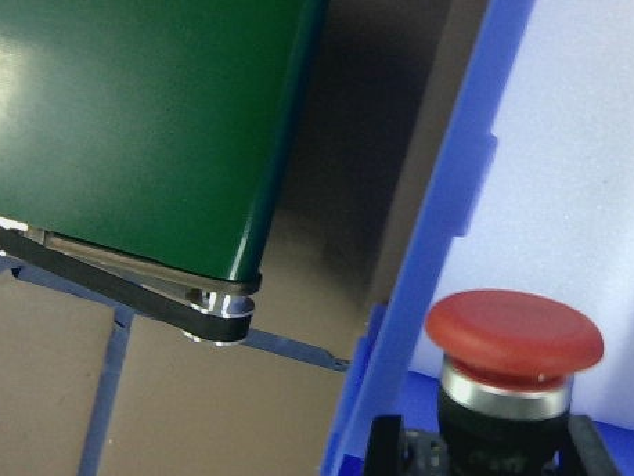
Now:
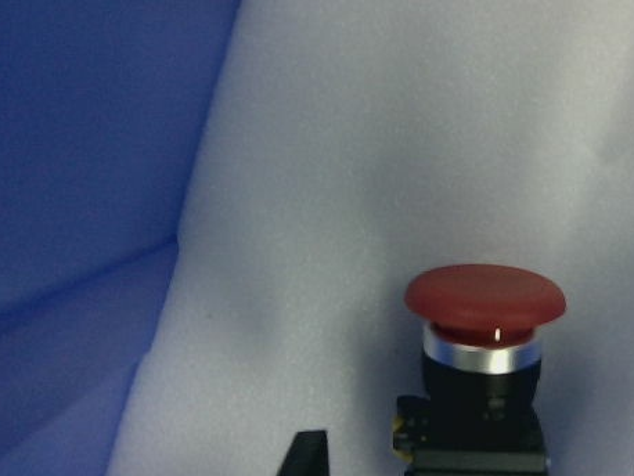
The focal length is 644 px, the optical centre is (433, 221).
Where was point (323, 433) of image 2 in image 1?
on the gripper
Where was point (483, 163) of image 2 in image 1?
out of view
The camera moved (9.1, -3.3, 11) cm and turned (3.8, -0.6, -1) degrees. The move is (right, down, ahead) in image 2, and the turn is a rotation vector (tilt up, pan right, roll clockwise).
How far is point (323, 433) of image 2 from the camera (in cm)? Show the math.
In image 1: it moves with the camera, so can't triangulate
Depth ≈ 15.2 cm
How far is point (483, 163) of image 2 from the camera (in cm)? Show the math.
In image 1: out of view, so can't triangulate
Depth ≈ 17.7 cm
